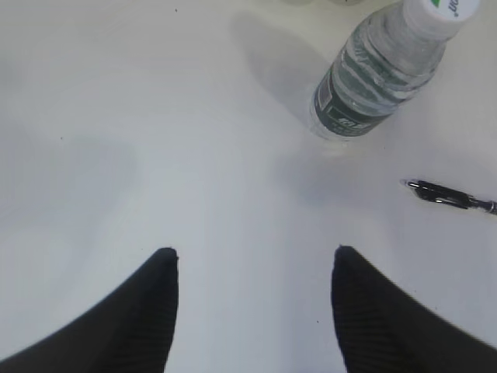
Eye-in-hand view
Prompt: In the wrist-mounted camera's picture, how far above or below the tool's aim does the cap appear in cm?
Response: 7.6 cm up

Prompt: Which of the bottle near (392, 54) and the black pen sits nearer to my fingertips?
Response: the bottle

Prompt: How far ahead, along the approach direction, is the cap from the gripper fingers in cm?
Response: 9.4 cm

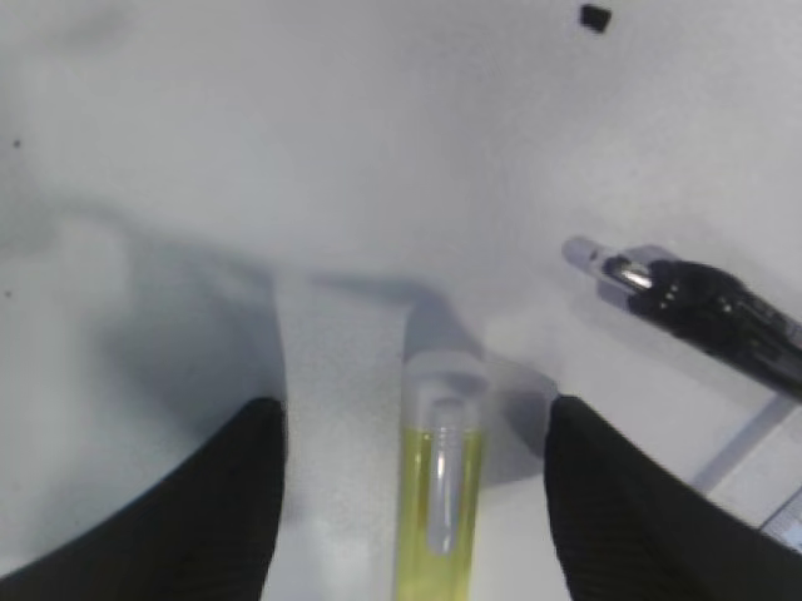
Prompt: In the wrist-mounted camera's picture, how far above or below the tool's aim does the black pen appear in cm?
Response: 3.1 cm up

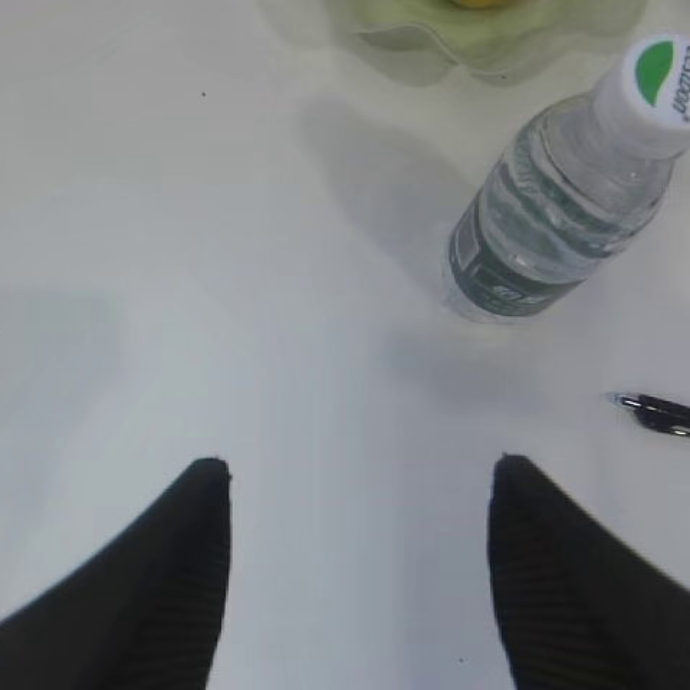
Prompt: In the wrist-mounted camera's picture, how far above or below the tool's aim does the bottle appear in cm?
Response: 3.2 cm up

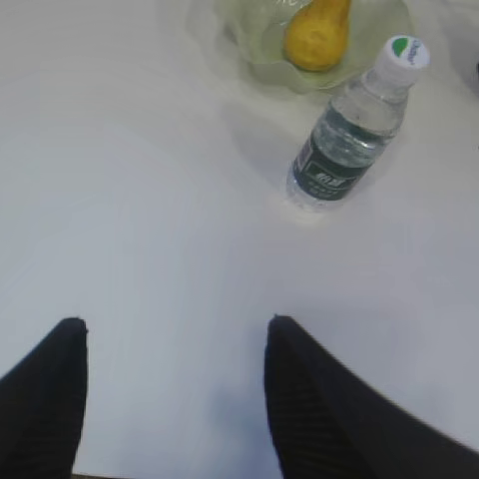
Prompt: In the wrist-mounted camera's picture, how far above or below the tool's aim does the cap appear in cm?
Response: 5.8 cm up

